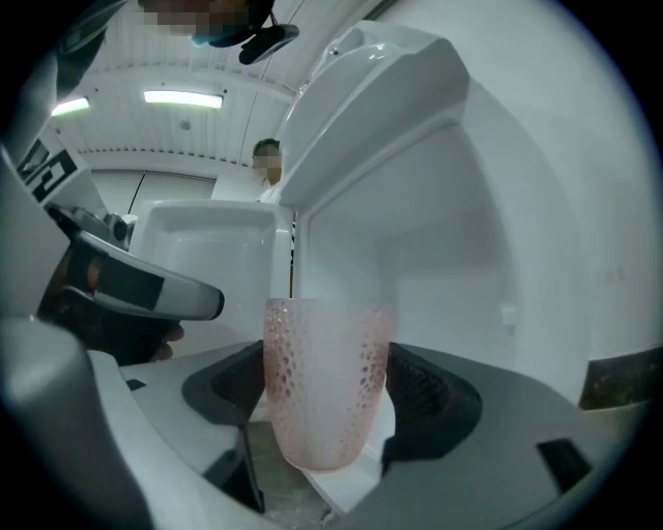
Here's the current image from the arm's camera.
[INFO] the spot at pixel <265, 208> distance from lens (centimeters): 24
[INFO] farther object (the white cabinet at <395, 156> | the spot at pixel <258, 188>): spot at pixel <258, 188>
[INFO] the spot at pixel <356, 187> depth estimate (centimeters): 17
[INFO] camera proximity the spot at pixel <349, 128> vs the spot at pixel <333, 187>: spot at pixel <349, 128>
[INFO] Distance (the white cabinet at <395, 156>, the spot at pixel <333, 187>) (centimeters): 8
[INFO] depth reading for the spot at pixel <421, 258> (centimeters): 24
